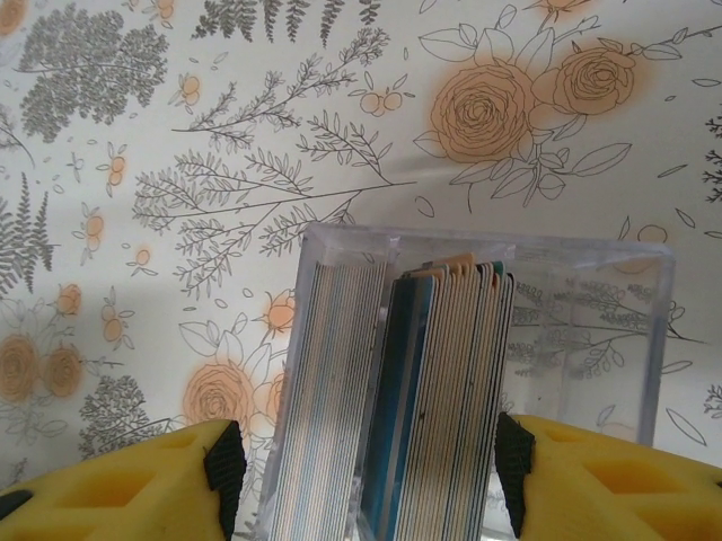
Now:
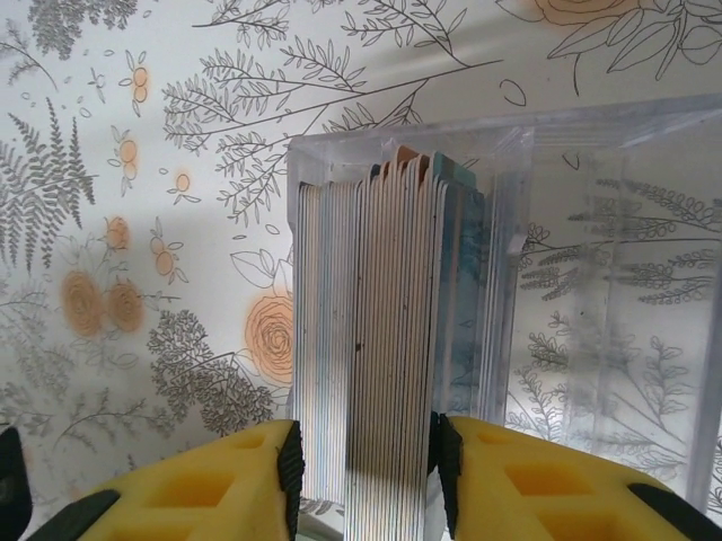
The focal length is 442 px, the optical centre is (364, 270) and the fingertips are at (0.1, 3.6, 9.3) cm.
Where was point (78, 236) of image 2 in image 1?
[27, 300]
